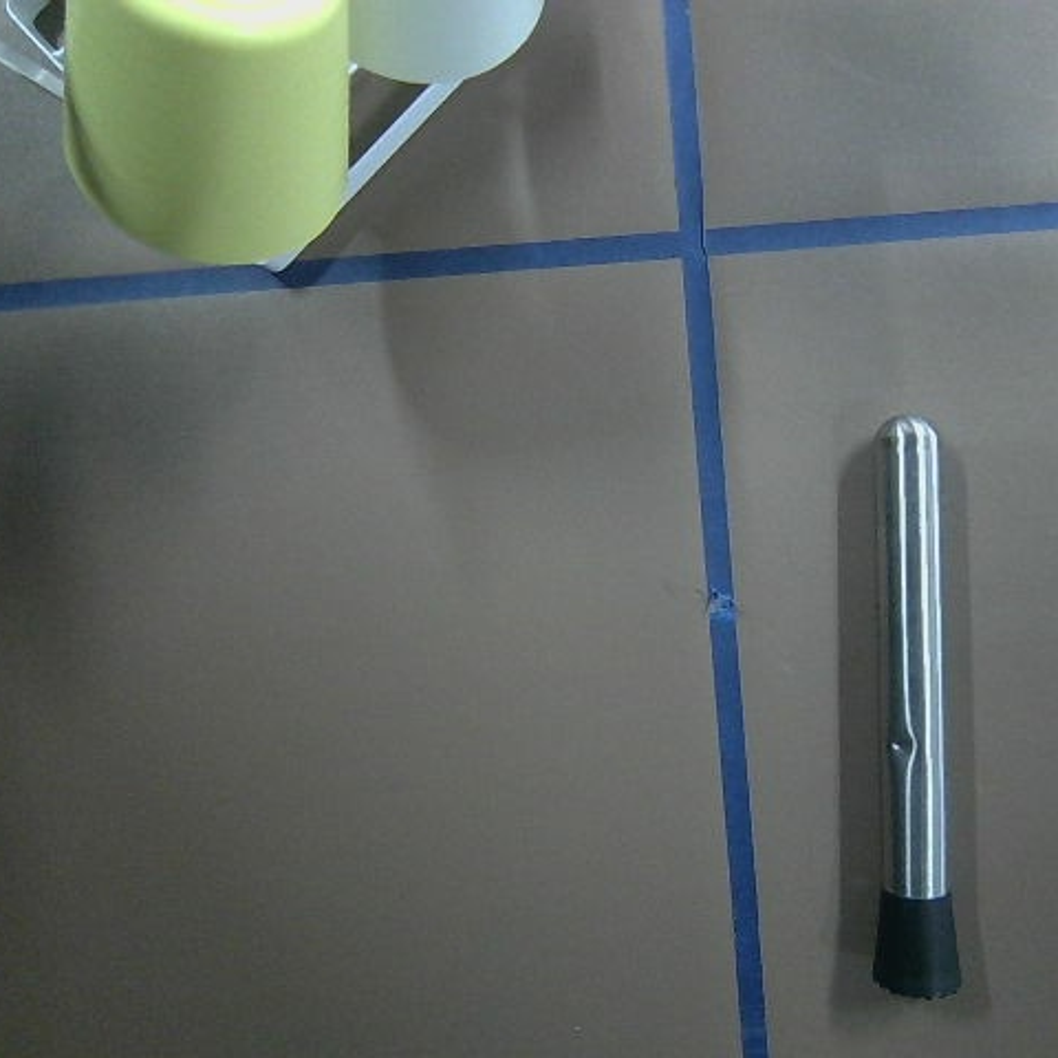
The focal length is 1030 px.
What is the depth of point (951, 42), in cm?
37.5
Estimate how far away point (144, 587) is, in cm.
38.1
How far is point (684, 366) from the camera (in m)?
0.38
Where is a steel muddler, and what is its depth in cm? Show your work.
Pixel: (911, 706)
Edges: (916, 419), (916, 997)
Size in the image = 997 - 419 = 578 px
Real size ~ 21.0 cm
Distance from the camera = focal length * real size / size in the image = 1030 * 21.0 / 578 = 37.4 cm
